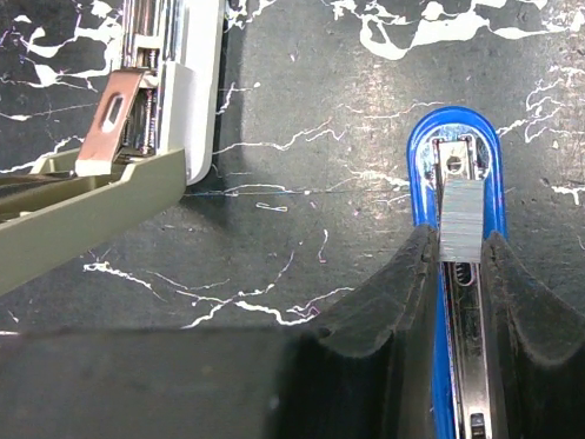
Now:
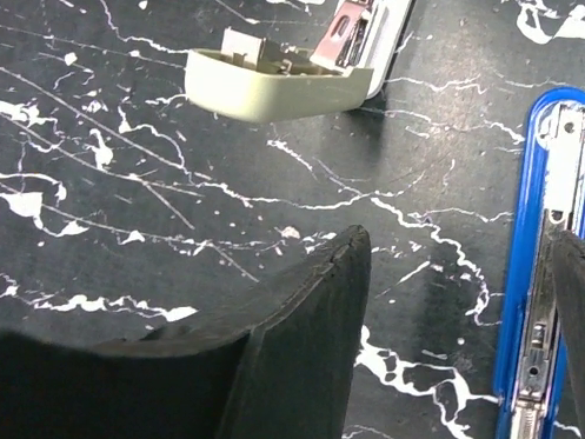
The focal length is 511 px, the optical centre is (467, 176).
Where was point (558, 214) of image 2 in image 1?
[465, 269]
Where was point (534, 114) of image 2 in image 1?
[411, 149]
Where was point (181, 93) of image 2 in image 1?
out of view
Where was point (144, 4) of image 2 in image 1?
out of view
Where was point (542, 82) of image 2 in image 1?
[409, 107]
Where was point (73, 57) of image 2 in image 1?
out of view
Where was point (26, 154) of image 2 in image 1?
out of view
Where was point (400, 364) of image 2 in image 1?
out of view
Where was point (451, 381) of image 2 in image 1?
out of view
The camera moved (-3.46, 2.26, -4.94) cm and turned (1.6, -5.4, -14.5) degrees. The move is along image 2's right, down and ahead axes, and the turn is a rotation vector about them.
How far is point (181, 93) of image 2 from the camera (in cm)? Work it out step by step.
Same point in image 1: out of view, so can't triangulate
Estimated depth: about 26.5 cm
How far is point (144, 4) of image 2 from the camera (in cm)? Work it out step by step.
Same point in image 1: out of view, so can't triangulate
Estimated depth: about 26.9 cm
